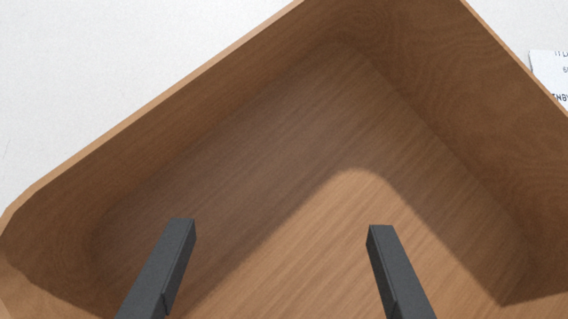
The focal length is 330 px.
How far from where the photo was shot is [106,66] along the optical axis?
7.81 inches

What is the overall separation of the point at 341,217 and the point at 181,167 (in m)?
0.10

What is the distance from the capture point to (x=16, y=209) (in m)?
0.10

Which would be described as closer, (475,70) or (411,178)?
(475,70)

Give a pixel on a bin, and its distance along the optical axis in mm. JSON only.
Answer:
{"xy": [315, 177], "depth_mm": 206}

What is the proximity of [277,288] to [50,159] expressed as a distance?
14.6 centimetres

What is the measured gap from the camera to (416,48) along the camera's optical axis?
0.635ft

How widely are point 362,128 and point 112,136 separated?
155 mm

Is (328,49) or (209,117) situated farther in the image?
(328,49)

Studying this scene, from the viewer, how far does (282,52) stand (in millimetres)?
179

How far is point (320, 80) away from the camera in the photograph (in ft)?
0.72

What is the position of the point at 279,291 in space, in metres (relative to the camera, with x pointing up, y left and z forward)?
(-0.075, 0.003, 0.188)

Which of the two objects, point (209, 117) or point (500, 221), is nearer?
point (209, 117)

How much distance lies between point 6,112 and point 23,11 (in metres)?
0.06

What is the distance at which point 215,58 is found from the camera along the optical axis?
0.13m

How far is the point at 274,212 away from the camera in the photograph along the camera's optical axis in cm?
19.7

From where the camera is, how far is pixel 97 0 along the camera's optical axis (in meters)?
0.21

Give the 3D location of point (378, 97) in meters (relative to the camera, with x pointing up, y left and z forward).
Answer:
(0.043, -0.065, 0.227)
